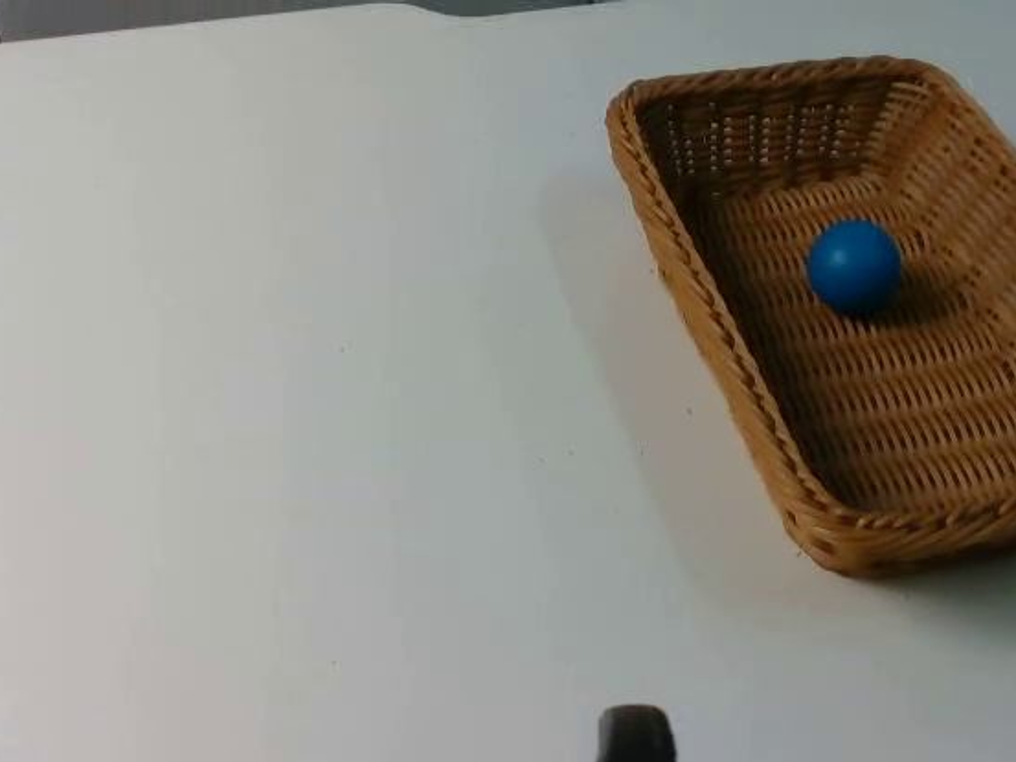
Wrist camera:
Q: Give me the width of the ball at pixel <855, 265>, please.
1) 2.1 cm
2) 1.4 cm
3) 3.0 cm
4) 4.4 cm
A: 4) 4.4 cm
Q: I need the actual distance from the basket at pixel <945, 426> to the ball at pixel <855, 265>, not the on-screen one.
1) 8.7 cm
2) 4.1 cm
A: 1) 8.7 cm
